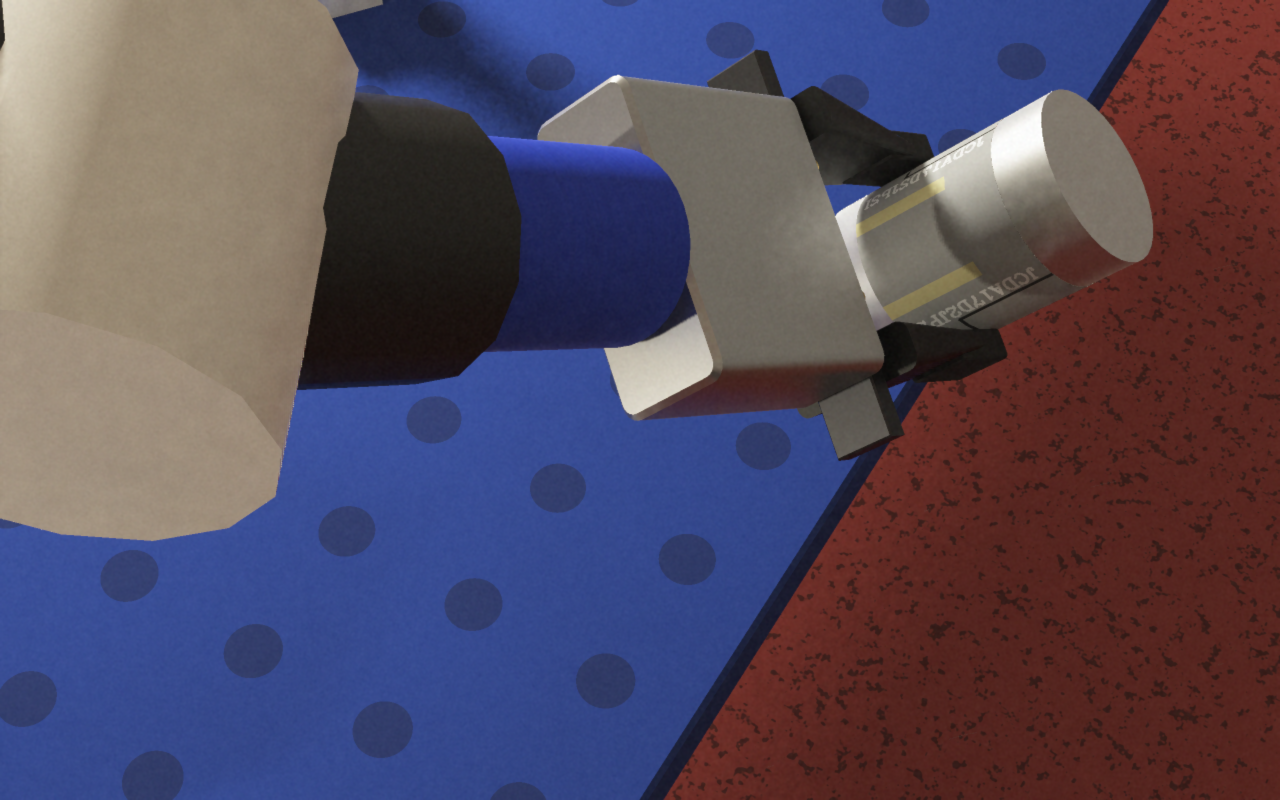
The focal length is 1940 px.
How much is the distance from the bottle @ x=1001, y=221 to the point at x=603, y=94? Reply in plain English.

The straight-line distance between the bottle @ x=1001, y=221 and the point at x=603, y=94 is 11.5cm.

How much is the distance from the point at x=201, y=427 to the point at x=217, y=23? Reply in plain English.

The straight-line distance between the point at x=201, y=427 and the point at x=217, y=23 is 6.5cm.

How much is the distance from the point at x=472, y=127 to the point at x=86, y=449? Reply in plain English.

The straight-line distance between the point at x=472, y=127 and the point at x=86, y=449 is 9.8cm.

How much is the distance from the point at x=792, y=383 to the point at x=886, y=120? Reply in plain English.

The straight-line distance between the point at x=792, y=383 and the point at x=886, y=120 is 36.2cm.

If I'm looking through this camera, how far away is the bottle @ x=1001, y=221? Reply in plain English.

The camera depth at the bottle @ x=1001, y=221 is 47.9cm.

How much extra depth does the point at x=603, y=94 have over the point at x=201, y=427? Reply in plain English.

Along the optical axis, the point at x=603, y=94 is offset behind the point at x=201, y=427 by 12.5cm.

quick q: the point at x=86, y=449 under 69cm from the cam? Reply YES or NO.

YES

